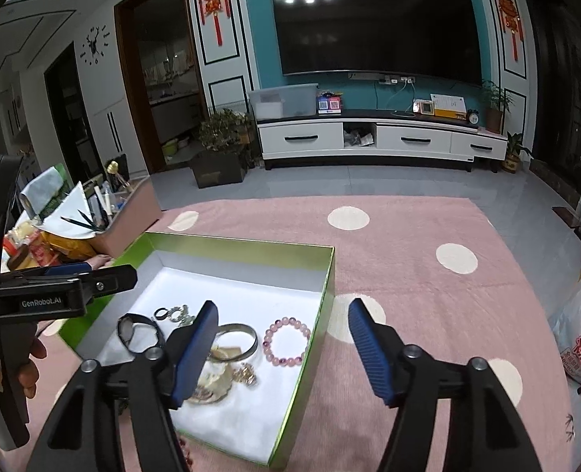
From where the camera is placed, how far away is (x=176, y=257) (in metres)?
0.33

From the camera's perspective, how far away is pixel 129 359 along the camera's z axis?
225mm

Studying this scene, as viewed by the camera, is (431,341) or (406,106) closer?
(431,341)

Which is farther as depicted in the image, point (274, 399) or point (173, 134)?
point (173, 134)

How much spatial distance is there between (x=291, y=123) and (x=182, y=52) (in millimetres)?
3042

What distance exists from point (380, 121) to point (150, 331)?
1723 mm

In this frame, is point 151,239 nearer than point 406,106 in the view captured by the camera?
Yes

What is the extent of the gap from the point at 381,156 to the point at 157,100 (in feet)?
8.77

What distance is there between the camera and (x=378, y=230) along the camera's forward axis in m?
0.38

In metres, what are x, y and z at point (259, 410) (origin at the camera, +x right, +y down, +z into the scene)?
(-0.027, 0.157, 0.181)

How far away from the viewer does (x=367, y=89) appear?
1627 millimetres

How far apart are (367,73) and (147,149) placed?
7.499 ft

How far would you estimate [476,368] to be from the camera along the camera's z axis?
0.06m

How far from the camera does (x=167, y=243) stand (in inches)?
12.64

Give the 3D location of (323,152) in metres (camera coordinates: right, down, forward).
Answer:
(0.238, -0.604, 1.696)

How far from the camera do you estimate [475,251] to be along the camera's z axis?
30.6 cm

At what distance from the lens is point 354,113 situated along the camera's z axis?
1.60 meters
